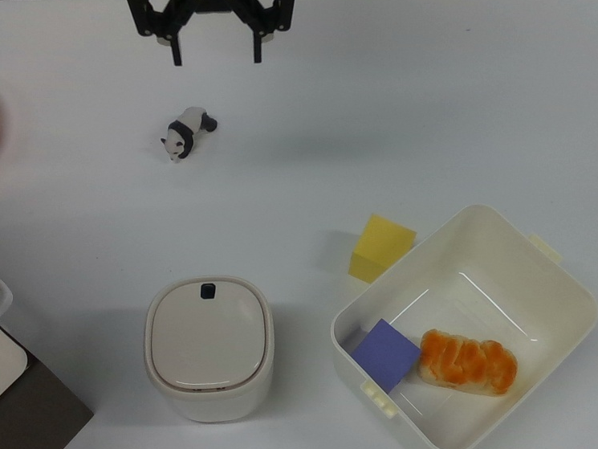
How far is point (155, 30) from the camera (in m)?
0.633
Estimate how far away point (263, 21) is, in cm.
63.8
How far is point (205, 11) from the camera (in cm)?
61.3
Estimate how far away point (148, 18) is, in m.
0.612
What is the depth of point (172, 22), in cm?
61.3
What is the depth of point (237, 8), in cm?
60.4
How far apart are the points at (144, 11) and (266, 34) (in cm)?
10.8
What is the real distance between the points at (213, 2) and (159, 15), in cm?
5.9
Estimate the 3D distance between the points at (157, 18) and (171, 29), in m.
0.017
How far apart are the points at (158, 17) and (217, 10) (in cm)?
5.6
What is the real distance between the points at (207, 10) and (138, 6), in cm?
5.7
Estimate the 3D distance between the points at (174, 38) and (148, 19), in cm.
3.3
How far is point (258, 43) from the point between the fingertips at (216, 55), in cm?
4.9
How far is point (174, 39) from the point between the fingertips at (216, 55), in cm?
5.2
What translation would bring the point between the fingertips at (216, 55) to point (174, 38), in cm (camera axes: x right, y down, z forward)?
-3.2, -0.4, -4.0
